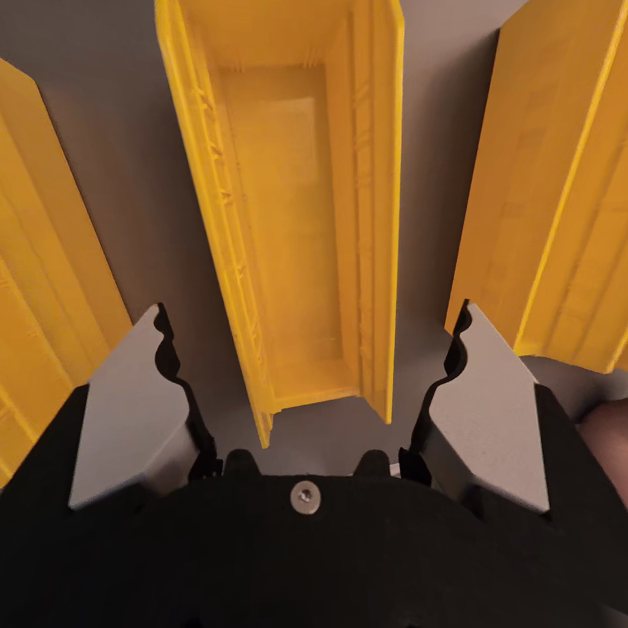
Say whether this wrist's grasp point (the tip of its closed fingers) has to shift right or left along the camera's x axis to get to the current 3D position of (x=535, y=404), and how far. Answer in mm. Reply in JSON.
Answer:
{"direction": "right", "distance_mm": 61}

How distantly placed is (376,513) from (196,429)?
1.98 inches

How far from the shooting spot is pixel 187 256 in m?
0.237

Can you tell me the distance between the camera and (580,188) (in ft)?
0.762

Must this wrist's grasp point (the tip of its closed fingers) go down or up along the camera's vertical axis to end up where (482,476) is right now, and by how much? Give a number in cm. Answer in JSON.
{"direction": "down", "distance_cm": 4.9}

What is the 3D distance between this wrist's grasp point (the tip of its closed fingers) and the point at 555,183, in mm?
167

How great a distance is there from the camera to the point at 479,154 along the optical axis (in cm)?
23.6

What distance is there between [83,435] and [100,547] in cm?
2.9

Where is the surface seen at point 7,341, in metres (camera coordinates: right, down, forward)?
(-0.153, 0.014, 0.131)

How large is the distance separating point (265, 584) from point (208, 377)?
0.273m

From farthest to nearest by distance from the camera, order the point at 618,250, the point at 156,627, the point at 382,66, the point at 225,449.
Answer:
the point at 225,449
the point at 618,250
the point at 382,66
the point at 156,627

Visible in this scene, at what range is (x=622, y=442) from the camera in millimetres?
361

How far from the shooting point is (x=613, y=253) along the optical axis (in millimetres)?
217

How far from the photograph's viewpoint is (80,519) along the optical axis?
0.167 ft

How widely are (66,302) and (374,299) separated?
0.206 metres

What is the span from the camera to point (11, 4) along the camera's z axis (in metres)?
0.164

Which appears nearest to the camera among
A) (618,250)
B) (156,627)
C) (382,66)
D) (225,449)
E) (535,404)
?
(156,627)

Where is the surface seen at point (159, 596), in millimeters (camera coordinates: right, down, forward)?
(-23, 42, 39)

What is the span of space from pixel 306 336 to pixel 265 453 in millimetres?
180

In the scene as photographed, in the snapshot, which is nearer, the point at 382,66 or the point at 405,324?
the point at 382,66

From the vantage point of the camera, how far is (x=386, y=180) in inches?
5.93

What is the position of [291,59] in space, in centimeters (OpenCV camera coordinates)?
(-1.6, -18.2, 18.8)

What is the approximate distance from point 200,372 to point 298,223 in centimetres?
18.7

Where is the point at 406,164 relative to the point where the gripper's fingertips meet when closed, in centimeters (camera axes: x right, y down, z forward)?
(8.3, -11.9, 8.3)

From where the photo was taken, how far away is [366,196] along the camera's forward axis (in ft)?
0.573

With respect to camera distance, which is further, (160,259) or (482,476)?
(160,259)

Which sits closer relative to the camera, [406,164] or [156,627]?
[156,627]
